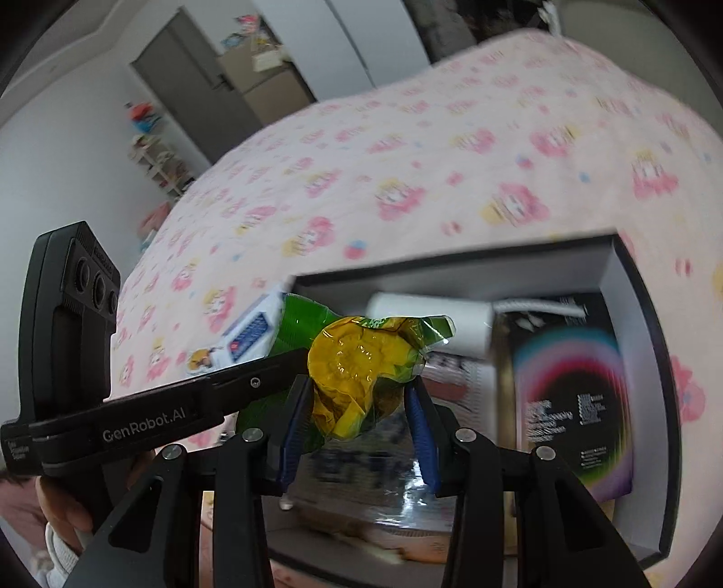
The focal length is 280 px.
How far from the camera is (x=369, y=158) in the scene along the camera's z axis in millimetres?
506

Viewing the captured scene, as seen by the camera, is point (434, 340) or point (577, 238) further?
point (577, 238)

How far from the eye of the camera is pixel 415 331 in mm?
119

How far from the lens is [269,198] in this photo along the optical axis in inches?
22.91

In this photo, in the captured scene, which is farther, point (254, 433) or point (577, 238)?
point (577, 238)

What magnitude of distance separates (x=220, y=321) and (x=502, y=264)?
0.420 m

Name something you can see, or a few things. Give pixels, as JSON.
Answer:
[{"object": "grey door", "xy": [190, 85]}]

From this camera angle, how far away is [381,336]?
11.8 cm

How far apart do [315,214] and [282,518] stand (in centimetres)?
44.9

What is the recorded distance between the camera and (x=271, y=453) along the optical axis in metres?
0.070

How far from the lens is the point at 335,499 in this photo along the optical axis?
18.8 cm

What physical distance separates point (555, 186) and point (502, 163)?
98 mm

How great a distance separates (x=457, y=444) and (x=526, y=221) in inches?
12.50

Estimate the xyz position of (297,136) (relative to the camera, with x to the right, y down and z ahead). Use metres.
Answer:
(-0.203, -0.573, 0.785)

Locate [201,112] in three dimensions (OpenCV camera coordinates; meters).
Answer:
(-1.512, -1.901, 1.873)

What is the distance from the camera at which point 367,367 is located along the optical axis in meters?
0.110

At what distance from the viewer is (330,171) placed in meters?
0.537

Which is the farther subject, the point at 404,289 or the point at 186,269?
the point at 186,269
